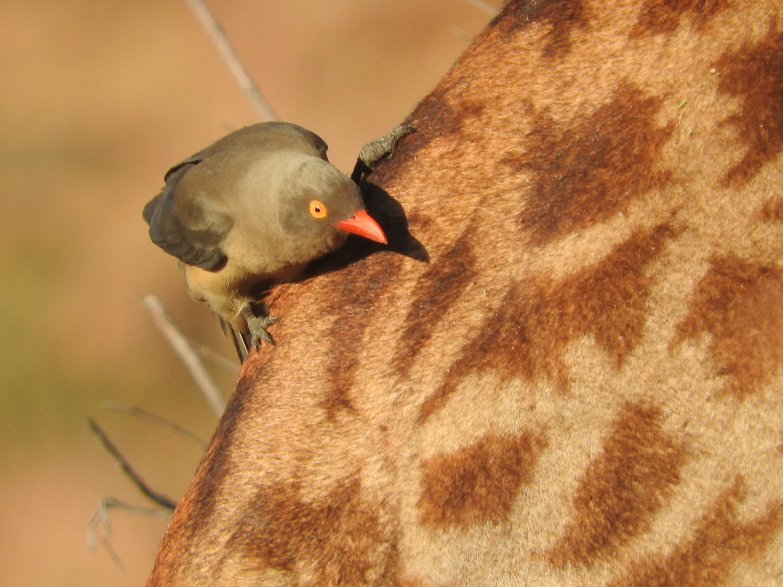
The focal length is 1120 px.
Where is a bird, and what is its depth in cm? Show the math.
Pixel: (257, 218)
Edge pixels: (184, 270), (412, 129)
Size in the image = sqrt((412 - 184)^2 + (270 - 129)^2) = 268 px
Physical size: about 9.8 cm
Distance = focal length * physical size / size in the image = 1120 * 9.8 / 268 = 41.0 cm
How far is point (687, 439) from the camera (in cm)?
32.3
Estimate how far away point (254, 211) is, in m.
0.402
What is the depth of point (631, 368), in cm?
32.6
